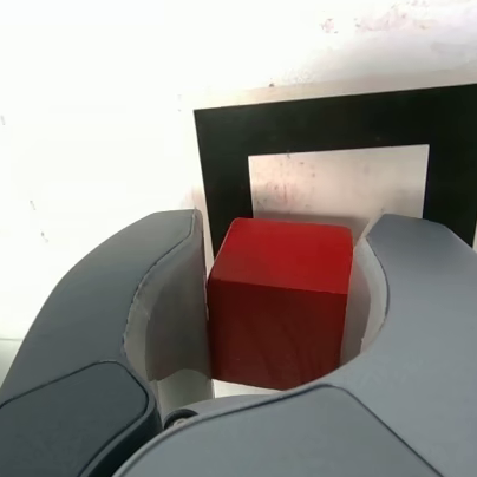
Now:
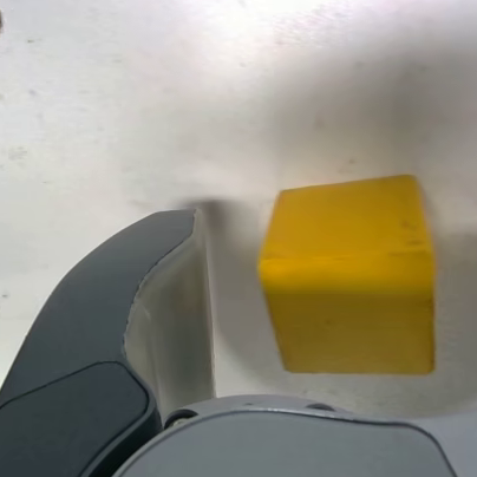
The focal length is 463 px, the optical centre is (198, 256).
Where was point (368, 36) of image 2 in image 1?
hidden
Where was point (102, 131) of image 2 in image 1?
out of view
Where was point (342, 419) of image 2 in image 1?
on the gripper
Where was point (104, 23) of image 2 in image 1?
out of view
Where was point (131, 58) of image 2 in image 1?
out of view
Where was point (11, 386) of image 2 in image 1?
on the gripper
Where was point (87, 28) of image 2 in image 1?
out of view
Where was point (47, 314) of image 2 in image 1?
on the gripper
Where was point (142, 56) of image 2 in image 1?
out of view
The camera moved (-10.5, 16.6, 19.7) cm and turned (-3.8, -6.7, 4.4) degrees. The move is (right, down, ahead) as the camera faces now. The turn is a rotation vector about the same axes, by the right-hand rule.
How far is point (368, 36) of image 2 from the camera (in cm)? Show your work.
Match in image 1: hidden, so can't triangulate
Depth: about 11.5 cm
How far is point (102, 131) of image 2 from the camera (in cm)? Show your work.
Match in image 1: out of view, so can't triangulate
Depth: about 15.2 cm
